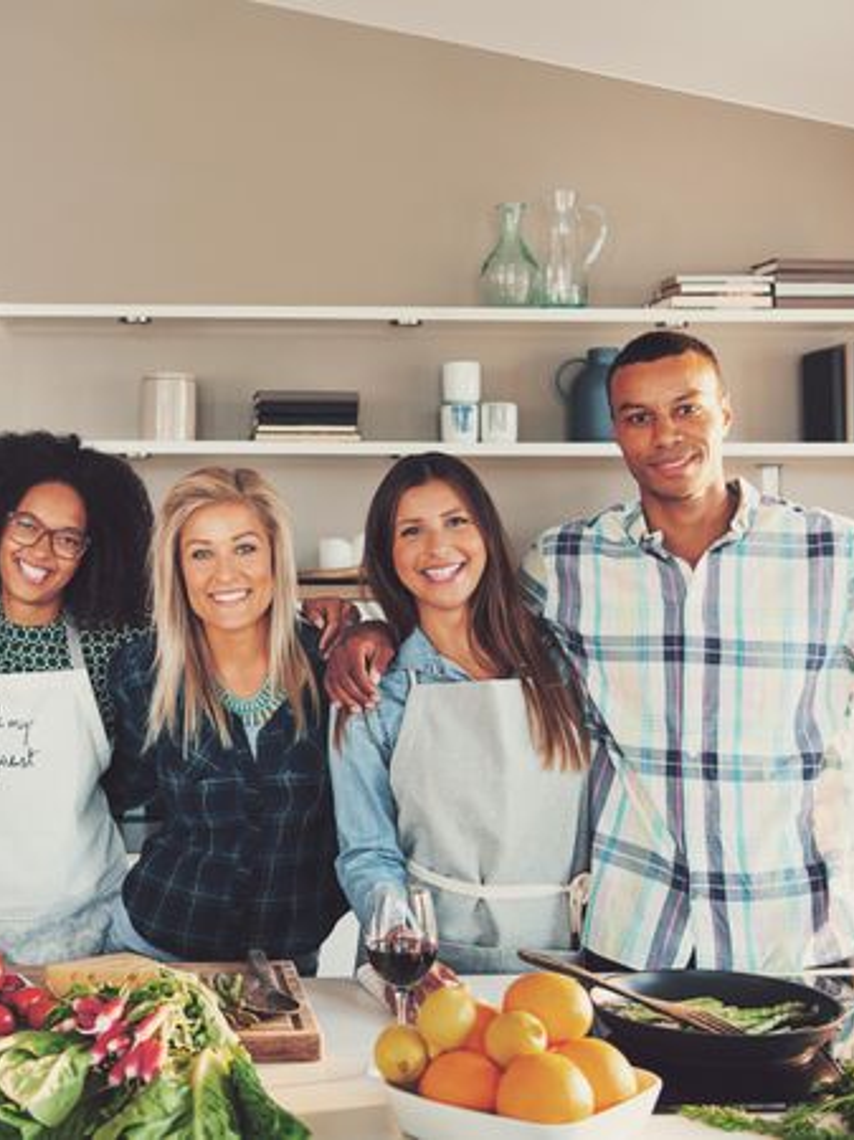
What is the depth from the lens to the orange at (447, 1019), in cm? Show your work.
Opposite edges: (447, 986), (447, 1051)
True size parallel to the image plane ≈ 6.0 cm
Apparent size = 1051 − 986 = 65 px
Focal length ≈ 1430 px
Depth = focal length × true size ÷ apparent size = 1430 × 6.0 ÷ 65 = 132.0 cm
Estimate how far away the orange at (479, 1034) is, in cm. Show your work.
Opposite edges: (490, 1004), (472, 1054)
True size parallel to the image plane ≈ 4.9 cm
Apparent size = √((490 − 472)² + (1054 − 1004)²) = 53 px
Depth = focal length × true size ÷ apparent size = 1430 × 4.9 ÷ 53 = 132.2 cm
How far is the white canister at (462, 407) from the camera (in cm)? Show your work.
Opposite edges: (461, 360), (459, 445)
True size parallel to the image plane ≈ 26.7 cm
Apparent size = √((461 − 459)² + (445 − 360)²) = 85 px
Depth = focal length × true size ÷ apparent size = 1430 × 26.7 ÷ 85 = 449.2 cm
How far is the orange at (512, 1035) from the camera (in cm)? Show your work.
Opposite edges: (483, 1040), (549, 1040)
True size parallel to the image plane ≈ 5.9 cm
Apparent size = 549 − 483 = 66 px
Depth = focal length × true size ÷ apparent size = 1430 × 5.9 ÷ 66 = 127.8 cm
